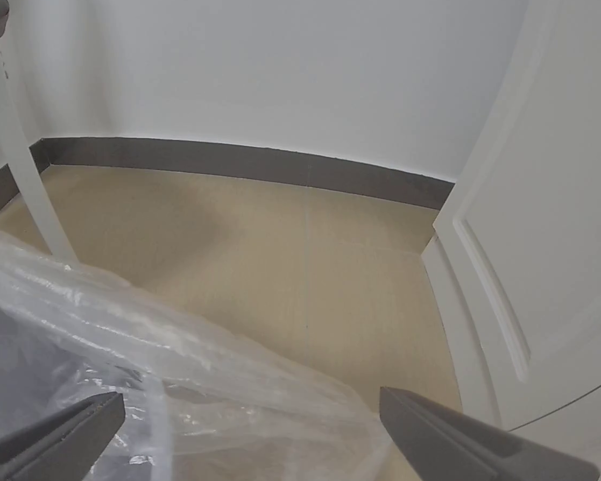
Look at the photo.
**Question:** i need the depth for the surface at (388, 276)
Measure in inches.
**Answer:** 22.0 inches

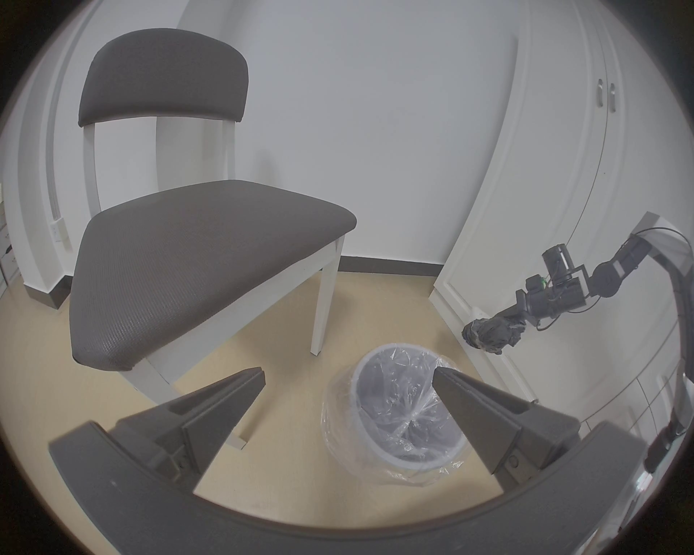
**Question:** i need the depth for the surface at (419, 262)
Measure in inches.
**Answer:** 41.1 inches

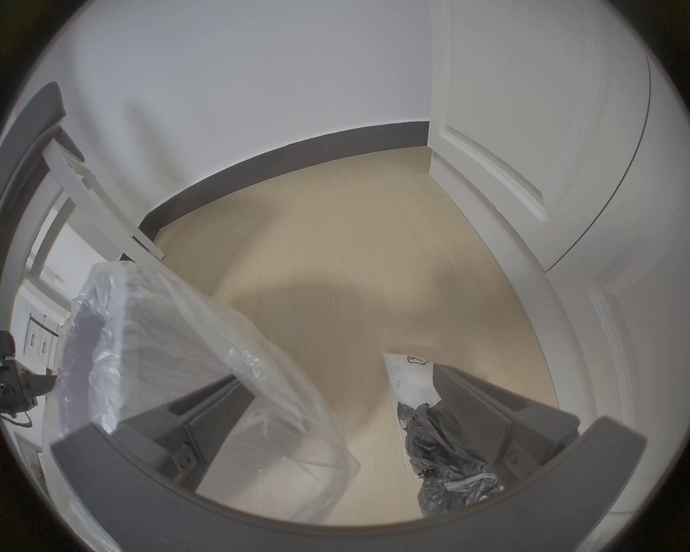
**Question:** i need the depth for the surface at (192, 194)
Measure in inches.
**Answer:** 21.3 inches

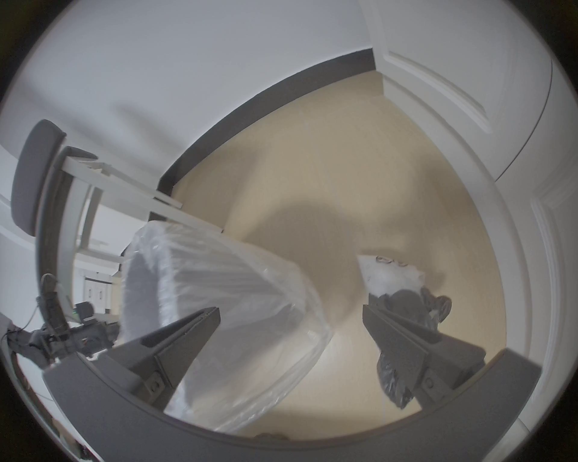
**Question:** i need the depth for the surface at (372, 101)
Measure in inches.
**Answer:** 13.5 inches

